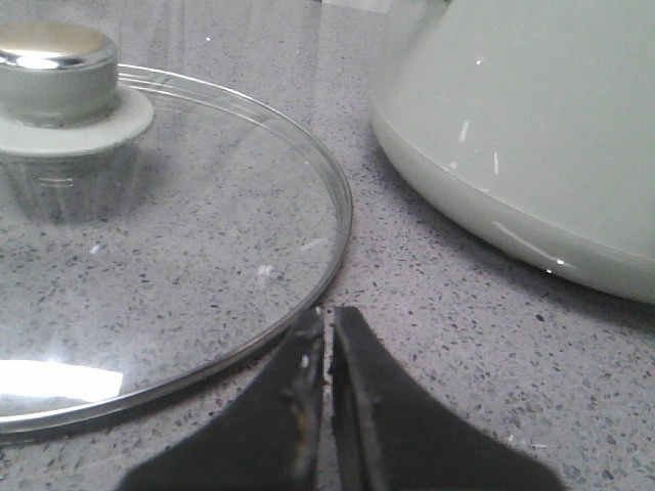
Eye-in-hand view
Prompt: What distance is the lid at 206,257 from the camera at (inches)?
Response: It's roughly 7.9in from the lens.

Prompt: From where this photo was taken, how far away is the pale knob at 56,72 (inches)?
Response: 7.0in or so.

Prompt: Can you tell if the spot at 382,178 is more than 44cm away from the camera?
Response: Nope.

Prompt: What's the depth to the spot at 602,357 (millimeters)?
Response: That's 192mm.

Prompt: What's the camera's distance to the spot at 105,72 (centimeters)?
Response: Estimated at 19.1cm.

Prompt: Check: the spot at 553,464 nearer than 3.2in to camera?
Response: Nope.

